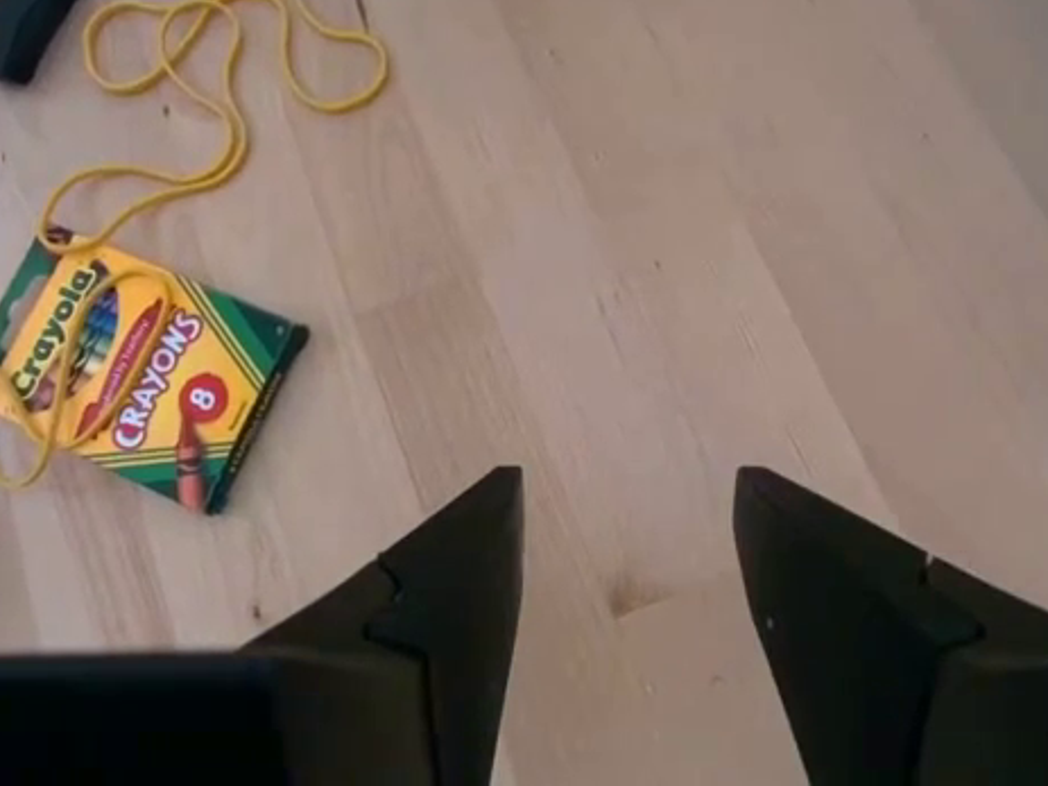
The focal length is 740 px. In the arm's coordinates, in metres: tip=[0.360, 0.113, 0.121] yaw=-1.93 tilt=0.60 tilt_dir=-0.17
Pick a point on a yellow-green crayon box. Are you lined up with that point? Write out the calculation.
Yellow-green crayon box: pixel (173, 445)
Spot straight below the gripper: (655, 527)
Offset right in the picture ≈ -0.163 m
Offset up in the picture ≈ 0.026 m
Picture right, in the arm's axes = (cos(yaw), sin(yaw)) = (cos(-1.93), sin(-1.93)) = (-0.352, -0.936)
Picture up, in the arm's axes = (-sin(yaw), cos(yaw)) = (0.936, -0.352)
Move = offset right × picture right + offset up × picture up = -0.163 × (-0.352, -0.936) + 0.026 × (0.936, -0.352) = (0.082, 0.143) m
New position = tip + move = (0.360, 0.113) + (0.082, 0.143) = (0.442, 0.256) m
Length of the move = √(0.082² + 0.143²) = 0.165 m
Lined up (within 0.02 m)? 0.165 ≥ 0.02, so no
